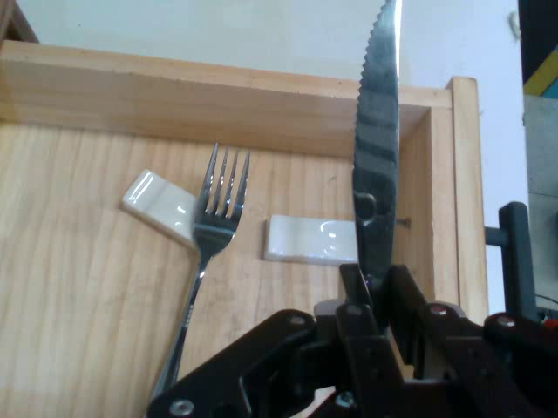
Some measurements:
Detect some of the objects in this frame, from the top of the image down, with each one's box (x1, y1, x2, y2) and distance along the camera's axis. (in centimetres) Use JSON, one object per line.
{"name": "wooden drawer", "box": [0, 41, 487, 417], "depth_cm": 38.6}
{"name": "silver metal fork", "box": [152, 144, 249, 399], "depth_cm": 38.4}

